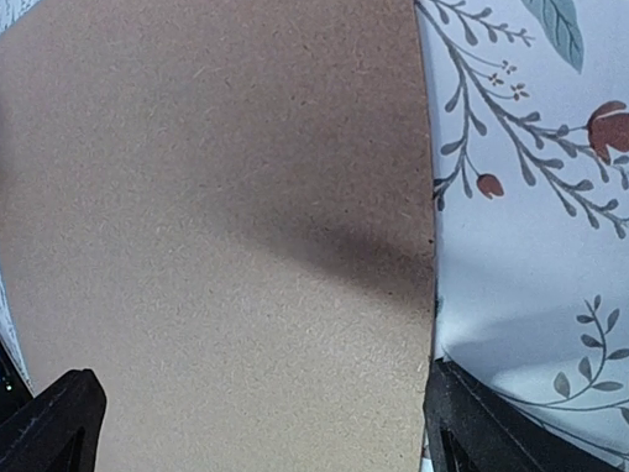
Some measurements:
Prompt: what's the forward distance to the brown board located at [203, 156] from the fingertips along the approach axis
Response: 64 mm

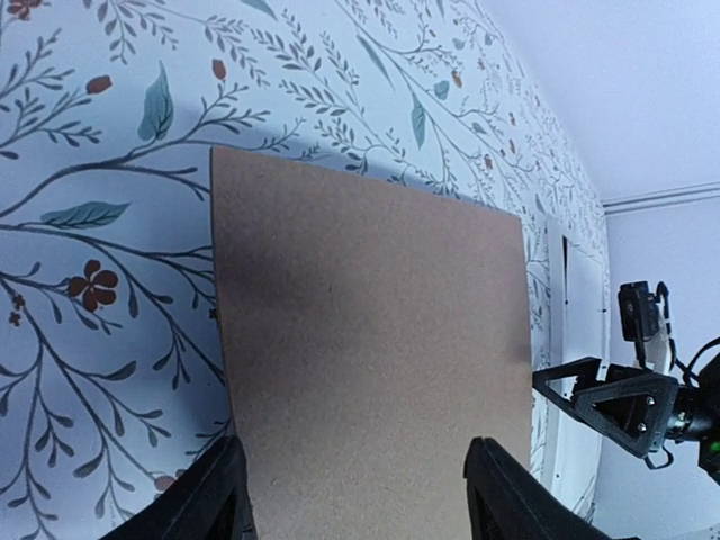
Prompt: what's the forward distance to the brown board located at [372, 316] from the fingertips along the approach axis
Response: 78 mm

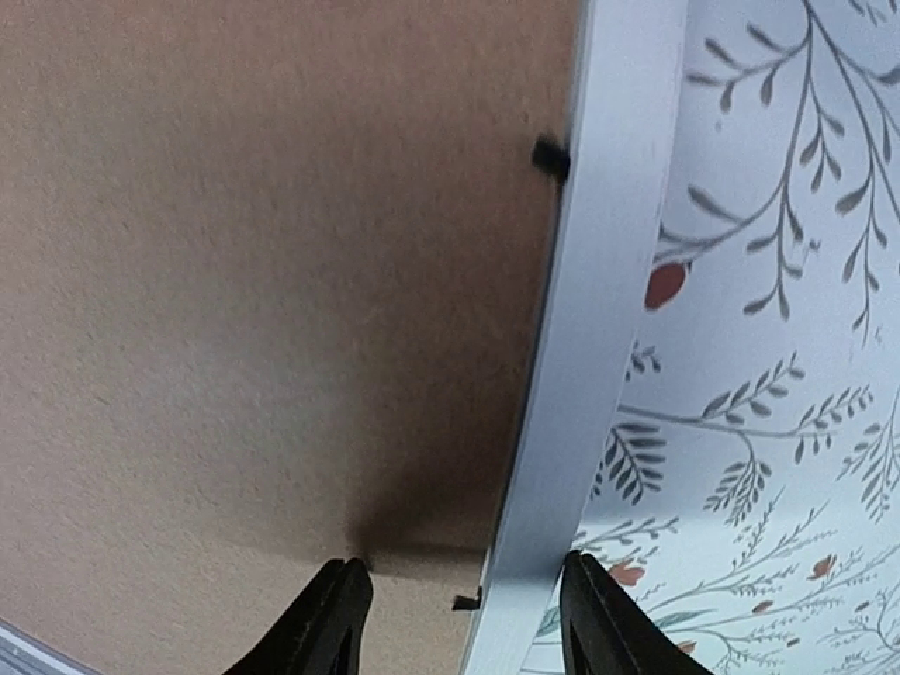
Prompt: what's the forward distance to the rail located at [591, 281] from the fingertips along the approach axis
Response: 14 mm

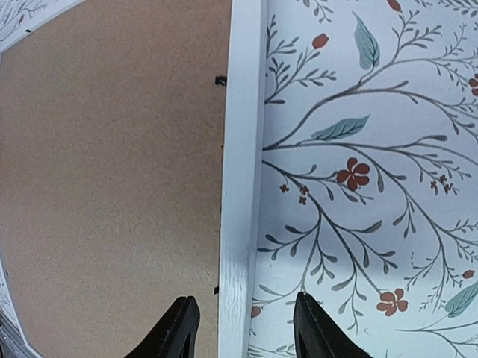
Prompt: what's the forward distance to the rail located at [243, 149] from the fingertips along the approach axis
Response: 45 mm

